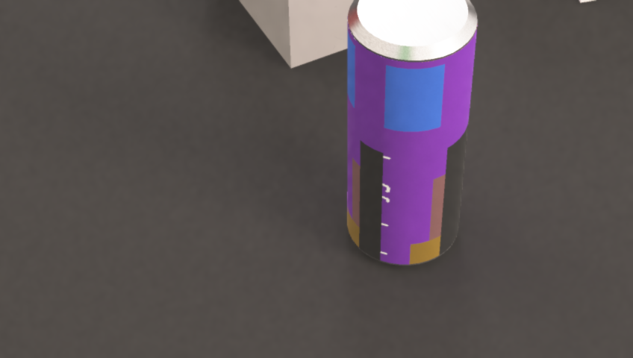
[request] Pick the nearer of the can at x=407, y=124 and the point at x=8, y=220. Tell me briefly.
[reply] Going with the can at x=407, y=124.
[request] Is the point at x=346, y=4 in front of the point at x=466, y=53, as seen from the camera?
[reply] No
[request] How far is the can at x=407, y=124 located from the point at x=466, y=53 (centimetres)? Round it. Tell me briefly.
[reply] 4 cm or so.
